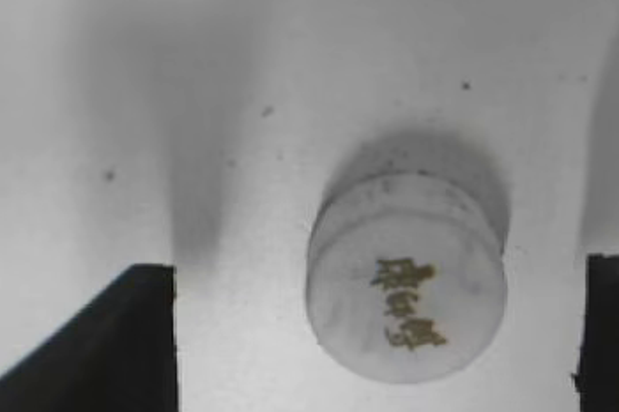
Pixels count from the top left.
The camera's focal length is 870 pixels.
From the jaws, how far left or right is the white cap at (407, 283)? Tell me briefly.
It comes to 0.3 cm to the right.
